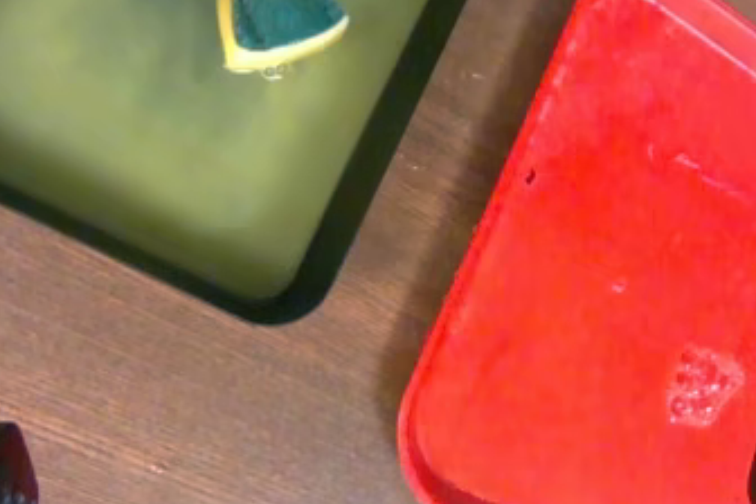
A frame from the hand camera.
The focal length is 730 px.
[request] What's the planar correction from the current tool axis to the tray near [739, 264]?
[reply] Right 192 mm, down 139 mm.
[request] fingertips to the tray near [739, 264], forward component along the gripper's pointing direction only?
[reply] Approximately 282 mm.
